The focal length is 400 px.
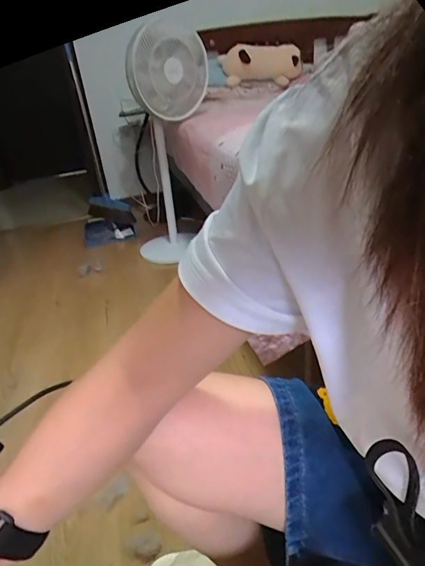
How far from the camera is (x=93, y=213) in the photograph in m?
2.14

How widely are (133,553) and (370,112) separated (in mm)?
801

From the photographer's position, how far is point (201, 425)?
36.7 cm

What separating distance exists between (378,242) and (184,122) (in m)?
1.55

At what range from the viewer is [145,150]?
2.42 meters

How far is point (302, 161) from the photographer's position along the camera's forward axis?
0.21 metres

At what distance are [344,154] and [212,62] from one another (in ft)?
7.31

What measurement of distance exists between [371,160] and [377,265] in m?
0.05

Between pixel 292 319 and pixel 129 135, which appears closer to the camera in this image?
pixel 292 319

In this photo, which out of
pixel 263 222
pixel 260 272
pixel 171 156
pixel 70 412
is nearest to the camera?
pixel 263 222

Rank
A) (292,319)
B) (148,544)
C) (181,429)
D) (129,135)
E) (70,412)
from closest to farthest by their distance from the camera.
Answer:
(292,319) < (70,412) < (181,429) < (148,544) < (129,135)

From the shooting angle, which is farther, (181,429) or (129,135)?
(129,135)

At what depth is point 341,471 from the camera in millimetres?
369

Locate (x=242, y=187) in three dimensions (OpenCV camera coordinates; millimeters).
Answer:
(18, -57, 237)

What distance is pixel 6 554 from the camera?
0.941 feet

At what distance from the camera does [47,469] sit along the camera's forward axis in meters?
0.29

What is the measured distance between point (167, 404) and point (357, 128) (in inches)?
9.82

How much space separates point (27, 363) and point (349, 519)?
1.40 m

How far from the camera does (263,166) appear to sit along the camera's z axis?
21.9 cm

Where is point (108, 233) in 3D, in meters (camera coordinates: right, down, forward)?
(-0.557, -0.266, 2.115)

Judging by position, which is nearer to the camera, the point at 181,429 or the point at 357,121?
the point at 357,121

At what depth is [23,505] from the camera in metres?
0.28

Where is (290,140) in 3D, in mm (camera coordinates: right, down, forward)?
(43, -78, 216)
